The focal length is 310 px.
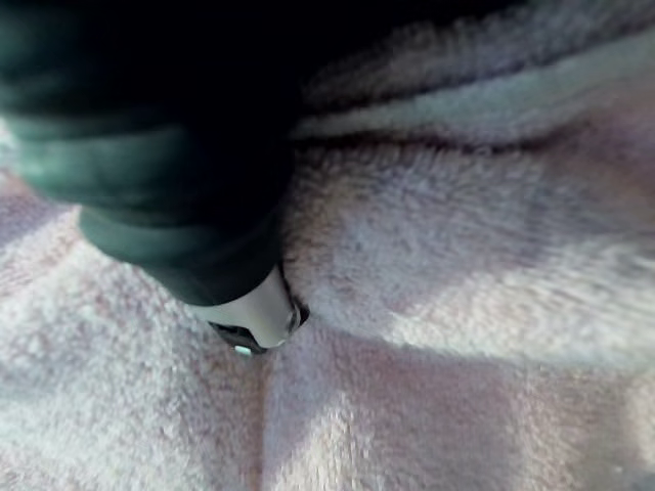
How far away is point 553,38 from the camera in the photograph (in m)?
0.07

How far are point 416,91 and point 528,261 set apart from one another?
55 millimetres

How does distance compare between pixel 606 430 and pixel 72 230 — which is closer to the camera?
pixel 72 230

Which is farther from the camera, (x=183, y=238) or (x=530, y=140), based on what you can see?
(x=530, y=140)

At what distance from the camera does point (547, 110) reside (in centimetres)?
7.8

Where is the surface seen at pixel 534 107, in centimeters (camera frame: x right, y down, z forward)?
(5.4, -3.8, 7.7)

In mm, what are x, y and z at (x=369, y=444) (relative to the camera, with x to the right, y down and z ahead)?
(16, 59, 97)

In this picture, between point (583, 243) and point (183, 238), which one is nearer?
point (183, 238)

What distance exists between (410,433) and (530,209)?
77 millimetres

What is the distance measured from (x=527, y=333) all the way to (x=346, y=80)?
8.6 cm

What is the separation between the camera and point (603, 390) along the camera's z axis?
113mm

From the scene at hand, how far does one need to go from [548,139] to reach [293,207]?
2.83 inches

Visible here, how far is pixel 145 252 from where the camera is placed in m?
0.06

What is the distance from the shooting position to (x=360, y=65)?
0.07m

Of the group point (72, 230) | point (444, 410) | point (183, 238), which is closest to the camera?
point (183, 238)

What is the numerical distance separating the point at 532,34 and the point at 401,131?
3.3cm

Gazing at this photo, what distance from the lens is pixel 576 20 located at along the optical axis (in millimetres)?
63

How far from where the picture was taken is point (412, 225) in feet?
0.28

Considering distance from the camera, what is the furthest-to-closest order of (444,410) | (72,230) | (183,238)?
(444,410) > (72,230) > (183,238)

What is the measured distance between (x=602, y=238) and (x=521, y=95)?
0.152 feet

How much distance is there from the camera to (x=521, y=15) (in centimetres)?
6.4

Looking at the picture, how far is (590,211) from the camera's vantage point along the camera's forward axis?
0.09 meters

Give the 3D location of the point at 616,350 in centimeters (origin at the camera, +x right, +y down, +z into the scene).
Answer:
(8.8, 2.8, 9.0)
